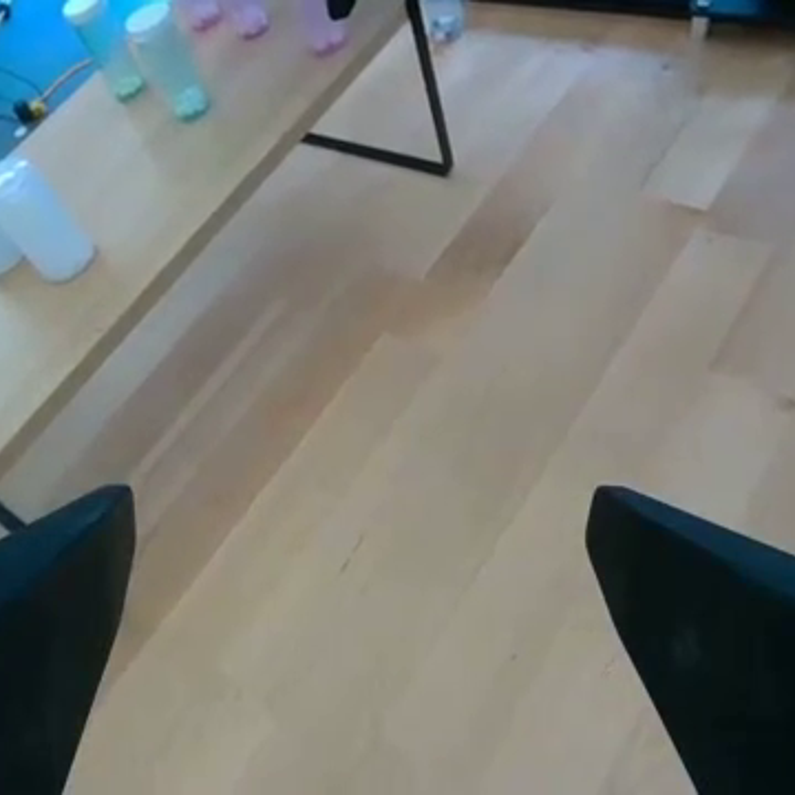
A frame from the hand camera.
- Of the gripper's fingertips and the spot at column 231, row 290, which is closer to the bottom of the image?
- The gripper's fingertips
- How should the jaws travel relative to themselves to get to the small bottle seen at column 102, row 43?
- Left 133 millimeters, up 117 millimeters, forward 404 millimeters
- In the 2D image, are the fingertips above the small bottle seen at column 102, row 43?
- No
